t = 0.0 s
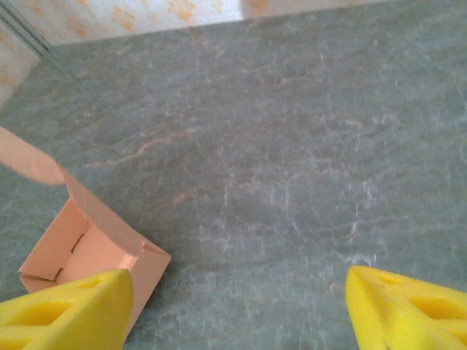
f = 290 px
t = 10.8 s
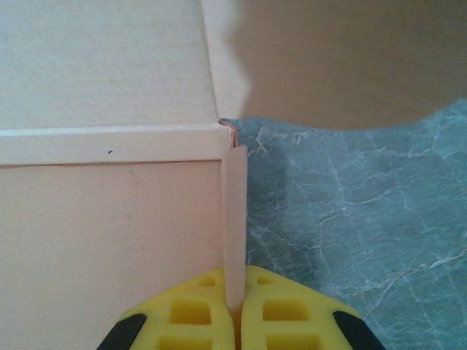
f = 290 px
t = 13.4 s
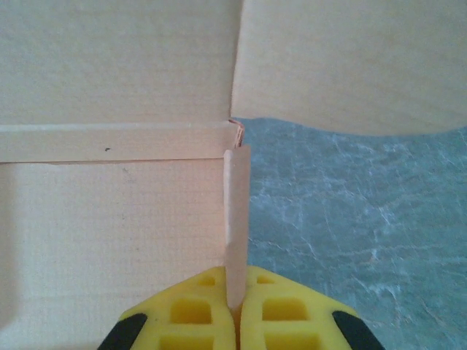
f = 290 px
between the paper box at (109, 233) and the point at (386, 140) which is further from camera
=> point at (386, 140)
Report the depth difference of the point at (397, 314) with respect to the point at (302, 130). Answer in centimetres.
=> -11.8
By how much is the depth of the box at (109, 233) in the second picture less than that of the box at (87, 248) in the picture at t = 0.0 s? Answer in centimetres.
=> 21.7
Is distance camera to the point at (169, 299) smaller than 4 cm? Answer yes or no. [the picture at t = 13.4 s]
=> No.
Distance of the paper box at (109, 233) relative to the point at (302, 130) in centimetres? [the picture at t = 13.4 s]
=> 26.7
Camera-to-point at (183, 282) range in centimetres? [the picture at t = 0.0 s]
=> 28.7
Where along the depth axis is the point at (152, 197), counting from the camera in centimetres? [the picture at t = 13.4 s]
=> 11.4
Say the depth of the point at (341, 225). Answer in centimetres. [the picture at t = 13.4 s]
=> 26.5
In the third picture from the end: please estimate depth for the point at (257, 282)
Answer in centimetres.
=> 26.4
